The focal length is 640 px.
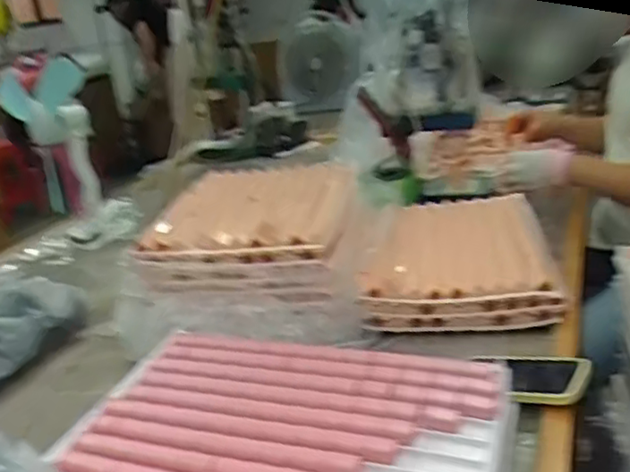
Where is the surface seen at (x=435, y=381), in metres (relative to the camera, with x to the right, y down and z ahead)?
(0.130, 0.158, 0.700)

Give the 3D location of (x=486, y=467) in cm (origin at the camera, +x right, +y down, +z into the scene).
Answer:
(15.7, 21.2, 59.2)

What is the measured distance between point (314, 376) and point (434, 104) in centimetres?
88.9

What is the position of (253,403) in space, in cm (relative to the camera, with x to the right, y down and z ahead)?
(-6.6, 18.2, 69.2)

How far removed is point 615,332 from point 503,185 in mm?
464

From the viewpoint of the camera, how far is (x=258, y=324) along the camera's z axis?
860 millimetres

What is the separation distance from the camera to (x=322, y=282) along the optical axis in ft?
2.884

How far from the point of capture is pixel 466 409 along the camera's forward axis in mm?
657

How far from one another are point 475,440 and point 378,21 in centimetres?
96.4

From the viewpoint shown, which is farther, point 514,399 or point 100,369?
point 100,369

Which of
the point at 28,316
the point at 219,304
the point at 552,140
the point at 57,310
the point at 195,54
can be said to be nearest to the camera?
the point at 219,304

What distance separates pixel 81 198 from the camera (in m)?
1.458

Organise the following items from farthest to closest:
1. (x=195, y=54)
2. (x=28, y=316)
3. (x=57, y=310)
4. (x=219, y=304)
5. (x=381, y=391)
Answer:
1. (x=195, y=54)
2. (x=57, y=310)
3. (x=28, y=316)
4. (x=219, y=304)
5. (x=381, y=391)

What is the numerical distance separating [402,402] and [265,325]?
254 mm

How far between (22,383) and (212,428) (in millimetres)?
409

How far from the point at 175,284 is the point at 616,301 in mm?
704

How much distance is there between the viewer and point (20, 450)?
0.615 metres

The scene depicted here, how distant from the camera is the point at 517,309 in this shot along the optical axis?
0.894m

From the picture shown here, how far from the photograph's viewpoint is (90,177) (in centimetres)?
144.9

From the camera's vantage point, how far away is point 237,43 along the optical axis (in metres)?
1.911

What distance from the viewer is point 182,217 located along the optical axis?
1009 mm

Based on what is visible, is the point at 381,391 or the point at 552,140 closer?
the point at 381,391

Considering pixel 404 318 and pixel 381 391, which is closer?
pixel 381 391
